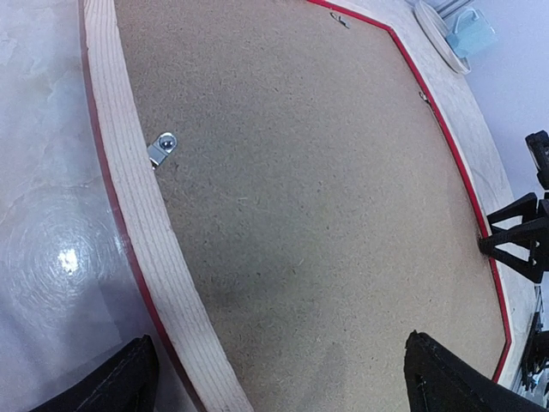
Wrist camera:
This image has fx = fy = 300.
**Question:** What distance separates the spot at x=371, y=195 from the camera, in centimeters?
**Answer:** around 18.4 centimeters

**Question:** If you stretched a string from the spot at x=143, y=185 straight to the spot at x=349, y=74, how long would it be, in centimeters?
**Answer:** around 18.1 centimeters

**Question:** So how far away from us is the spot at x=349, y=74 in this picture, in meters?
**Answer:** around 0.215 meters

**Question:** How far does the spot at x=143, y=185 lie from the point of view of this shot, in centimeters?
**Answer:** around 10.2 centimeters

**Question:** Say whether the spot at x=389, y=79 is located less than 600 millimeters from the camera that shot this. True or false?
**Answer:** true

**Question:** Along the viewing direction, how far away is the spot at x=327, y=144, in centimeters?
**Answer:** around 17.5 centimeters

